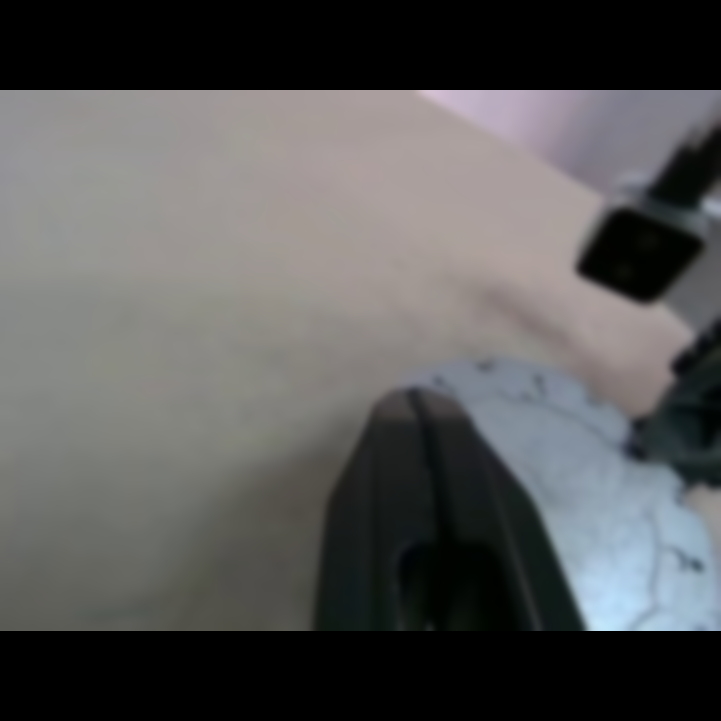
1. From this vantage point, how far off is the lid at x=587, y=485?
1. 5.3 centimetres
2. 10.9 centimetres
2
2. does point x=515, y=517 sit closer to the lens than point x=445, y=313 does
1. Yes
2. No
1
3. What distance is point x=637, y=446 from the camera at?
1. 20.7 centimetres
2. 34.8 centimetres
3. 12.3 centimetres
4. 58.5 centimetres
3
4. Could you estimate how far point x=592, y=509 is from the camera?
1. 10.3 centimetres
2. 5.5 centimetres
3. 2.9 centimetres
1
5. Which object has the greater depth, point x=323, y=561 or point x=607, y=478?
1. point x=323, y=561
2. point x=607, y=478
2
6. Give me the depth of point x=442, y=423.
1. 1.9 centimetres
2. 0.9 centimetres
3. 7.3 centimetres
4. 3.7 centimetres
3
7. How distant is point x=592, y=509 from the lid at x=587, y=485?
0.7 centimetres.
